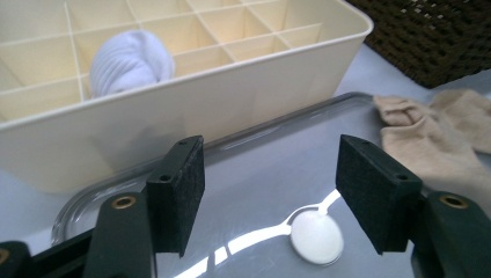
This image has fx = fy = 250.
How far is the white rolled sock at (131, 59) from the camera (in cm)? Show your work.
Physical size: about 5.4 cm
Endpoints: (91, 69), (167, 51)
Size in pixels = sqrt((167 - 91)^2 + (69 - 51)^2) = 78 px
Depth = focal length * physical size / size in pixels = 250 * 5.4 / 78 = 17.3 cm
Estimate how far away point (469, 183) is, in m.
0.192
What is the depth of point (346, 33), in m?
0.234
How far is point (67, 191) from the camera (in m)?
0.176
